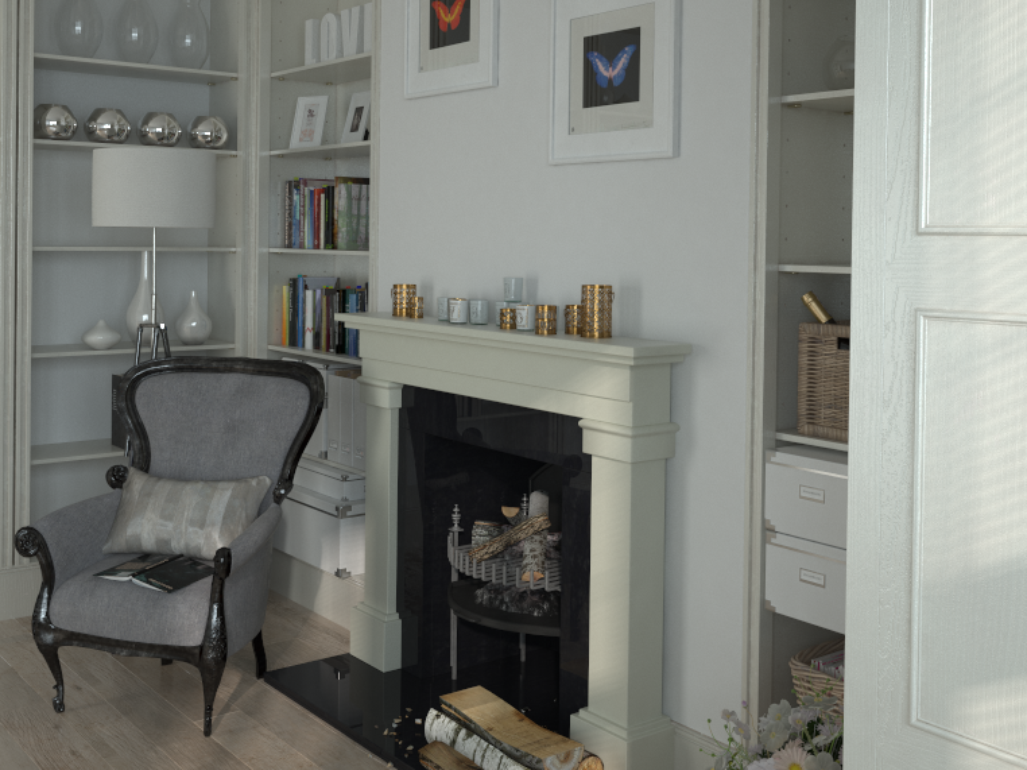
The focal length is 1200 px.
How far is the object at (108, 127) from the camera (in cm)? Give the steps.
Edges: (85, 125), (131, 125)
Physical size ≈ 18.5 cm
Size in pixels = 131 - 85 = 46 px
Distance from the camera = focal length * physical size / size in pixels = 1200 * 18.5 / 46 = 482.6 cm
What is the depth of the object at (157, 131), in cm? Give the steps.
Edges: (137, 131), (182, 131)
Physical size ≈ 18.4 cm
Size in pixels = 182 - 137 = 45 px
Distance from the camera = focal length * physical size / size in pixels = 1200 * 18.4 / 45 = 490.7 cm
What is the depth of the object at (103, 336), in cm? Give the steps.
Edges: (90, 328), (112, 347)
Physical size ≈ 11.2 cm
Size in pixels = sqrt((112 - 90)^2 + (347 - 328)^2) = 29 px
Distance from the camera = focal length * physical size / size in pixels = 1200 * 11.2 / 29 = 463.4 cm
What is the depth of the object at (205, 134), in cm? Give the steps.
Edges: (187, 132), (228, 132)
Physical size ≈ 17.2 cm
Size in pixels = 228 - 187 = 41 px
Distance from the camera = focal length * physical size / size in pixels = 1200 * 17.2 / 41 = 503.4 cm
